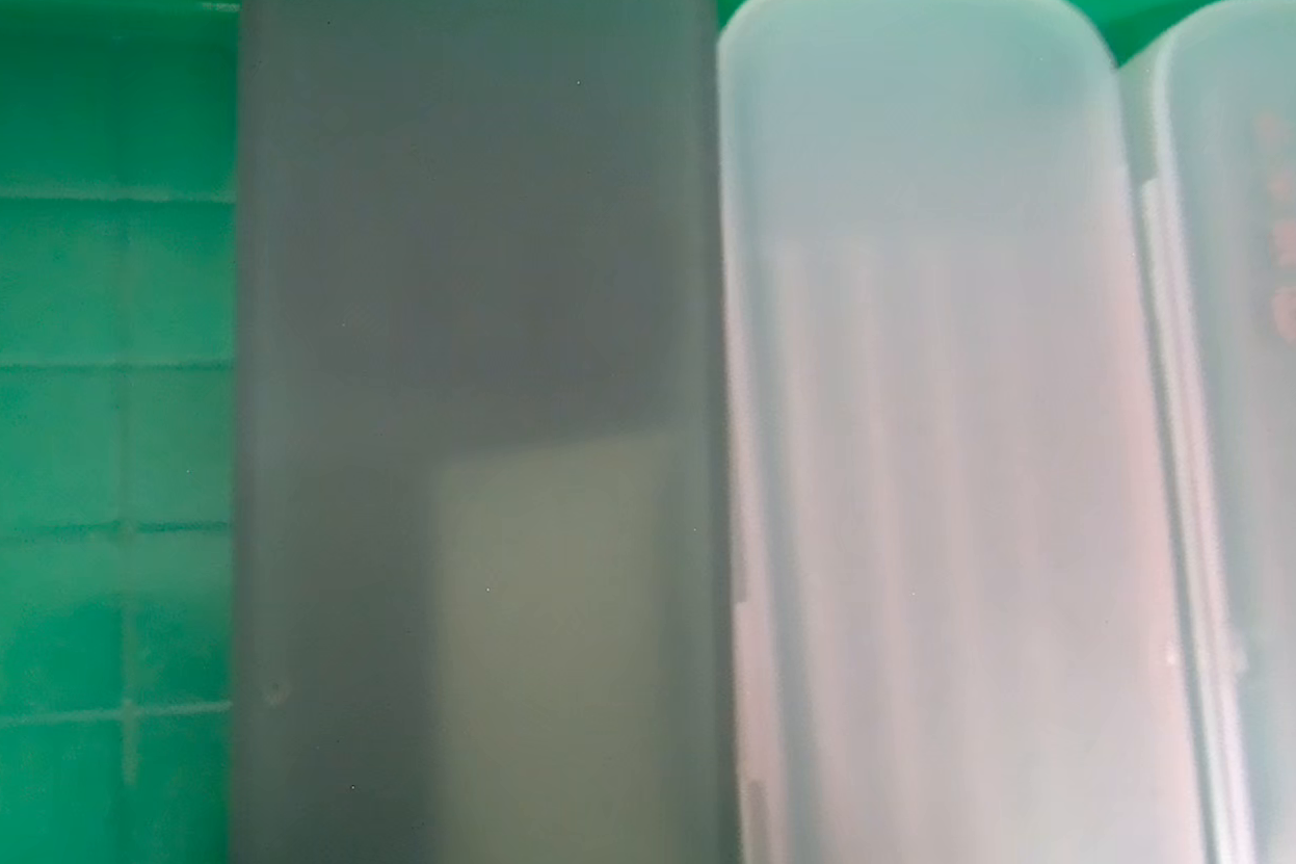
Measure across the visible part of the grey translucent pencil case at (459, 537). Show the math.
Physical size ~ 6.9 cm
Edge pixels: (235, 537), (726, 537)
Apparent size = 726 - 235 = 491 px
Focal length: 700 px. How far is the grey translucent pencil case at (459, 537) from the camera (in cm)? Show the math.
Depth = focal length * physical size / apparent size = 700 * 6.9 / 491 = 9.8 cm
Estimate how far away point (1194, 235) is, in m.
0.123
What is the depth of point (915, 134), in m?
0.116
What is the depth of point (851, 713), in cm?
10.9
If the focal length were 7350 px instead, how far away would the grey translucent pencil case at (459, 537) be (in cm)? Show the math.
Depth = focal length * physical size / apparent size = 7350 * 6.9 / 491 = 103.3 cm
